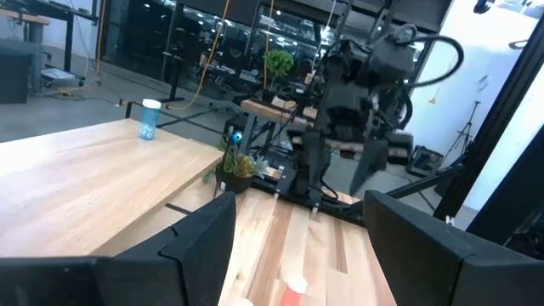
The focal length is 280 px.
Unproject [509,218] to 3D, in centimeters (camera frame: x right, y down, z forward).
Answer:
(210.4, 56.4, 244.1)

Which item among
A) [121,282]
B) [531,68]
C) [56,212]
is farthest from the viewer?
[531,68]

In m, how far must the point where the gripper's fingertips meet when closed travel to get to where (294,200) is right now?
0.623

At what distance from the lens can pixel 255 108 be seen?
2.042m

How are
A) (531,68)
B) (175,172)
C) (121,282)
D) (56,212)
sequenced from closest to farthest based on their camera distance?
1. (121,282)
2. (56,212)
3. (175,172)
4. (531,68)

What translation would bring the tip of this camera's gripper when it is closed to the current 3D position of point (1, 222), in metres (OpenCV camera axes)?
(-0.221, 0.032, 0.101)

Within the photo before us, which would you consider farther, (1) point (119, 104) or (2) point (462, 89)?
(2) point (462, 89)

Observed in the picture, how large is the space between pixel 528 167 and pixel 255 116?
8.365 feet

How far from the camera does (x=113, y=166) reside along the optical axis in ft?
1.110

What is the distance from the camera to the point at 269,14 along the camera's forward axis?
3.747 metres

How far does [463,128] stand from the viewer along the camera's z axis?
4.187 m

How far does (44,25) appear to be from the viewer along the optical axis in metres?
3.089

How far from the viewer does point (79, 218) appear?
24.0cm

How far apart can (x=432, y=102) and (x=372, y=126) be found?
4.451 metres

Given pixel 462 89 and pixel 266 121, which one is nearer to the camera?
pixel 266 121

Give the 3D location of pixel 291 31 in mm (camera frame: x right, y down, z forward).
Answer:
(230, -1748, 3865)

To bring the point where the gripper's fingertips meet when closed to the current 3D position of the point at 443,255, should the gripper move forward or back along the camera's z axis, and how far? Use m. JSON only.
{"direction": "back", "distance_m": 0.047}

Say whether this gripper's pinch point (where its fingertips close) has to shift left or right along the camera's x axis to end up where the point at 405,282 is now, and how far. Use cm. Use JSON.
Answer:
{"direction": "right", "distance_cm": 2.8}

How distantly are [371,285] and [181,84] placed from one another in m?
4.055

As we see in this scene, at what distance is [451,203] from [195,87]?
385.6 centimetres

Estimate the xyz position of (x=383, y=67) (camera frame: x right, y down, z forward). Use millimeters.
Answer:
(159, -129, 399)

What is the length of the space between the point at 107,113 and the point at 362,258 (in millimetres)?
3300

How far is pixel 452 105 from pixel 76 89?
17.081 ft

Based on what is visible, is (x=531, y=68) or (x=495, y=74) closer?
(x=531, y=68)

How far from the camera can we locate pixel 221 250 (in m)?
0.085

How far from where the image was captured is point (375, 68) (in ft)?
1.326

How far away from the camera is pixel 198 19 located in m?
3.767
